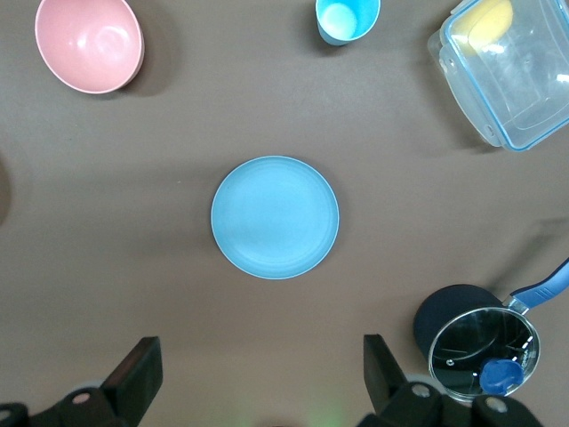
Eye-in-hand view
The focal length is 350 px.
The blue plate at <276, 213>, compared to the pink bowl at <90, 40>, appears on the right side in the image.
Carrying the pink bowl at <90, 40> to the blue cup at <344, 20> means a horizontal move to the right in the frame.
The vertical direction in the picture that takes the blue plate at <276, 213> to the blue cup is up.
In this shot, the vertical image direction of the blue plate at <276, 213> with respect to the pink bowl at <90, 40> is down.
